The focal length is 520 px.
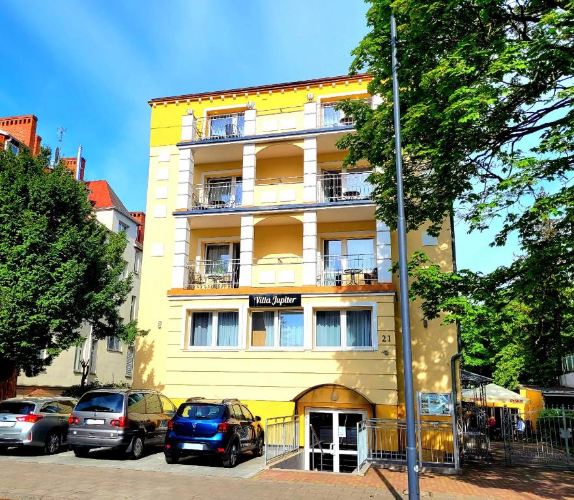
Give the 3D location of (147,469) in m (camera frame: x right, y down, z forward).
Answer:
(-3.35, 5.27, 12.41)

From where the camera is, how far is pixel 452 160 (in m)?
11.9

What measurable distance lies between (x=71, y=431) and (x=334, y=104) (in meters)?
15.9

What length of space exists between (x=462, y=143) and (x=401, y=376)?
981 centimetres

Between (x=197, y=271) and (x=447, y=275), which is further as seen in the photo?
(x=197, y=271)

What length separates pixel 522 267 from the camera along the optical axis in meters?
11.5

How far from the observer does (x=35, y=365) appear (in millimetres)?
17547

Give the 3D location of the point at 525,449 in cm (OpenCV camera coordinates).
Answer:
(740, 620, 1603)

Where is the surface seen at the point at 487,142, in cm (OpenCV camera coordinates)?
(484, -258, 1245)

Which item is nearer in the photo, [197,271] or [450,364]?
[450,364]

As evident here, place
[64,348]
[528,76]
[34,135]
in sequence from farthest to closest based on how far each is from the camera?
1. [34,135]
2. [64,348]
3. [528,76]

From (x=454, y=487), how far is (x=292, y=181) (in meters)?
14.0

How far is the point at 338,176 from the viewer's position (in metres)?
21.6

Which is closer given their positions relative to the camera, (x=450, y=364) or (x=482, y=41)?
(x=482, y=41)

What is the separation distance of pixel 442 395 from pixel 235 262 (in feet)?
31.6

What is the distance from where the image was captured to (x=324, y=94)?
22375 millimetres

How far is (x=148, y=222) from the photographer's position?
23000 mm

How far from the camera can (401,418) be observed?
1767 cm

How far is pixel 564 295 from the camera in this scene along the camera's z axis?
13.4 meters

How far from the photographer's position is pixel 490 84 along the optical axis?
433 inches

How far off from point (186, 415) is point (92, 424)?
2409mm

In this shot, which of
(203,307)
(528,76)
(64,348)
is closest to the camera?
(528,76)

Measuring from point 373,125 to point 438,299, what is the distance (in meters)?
5.37
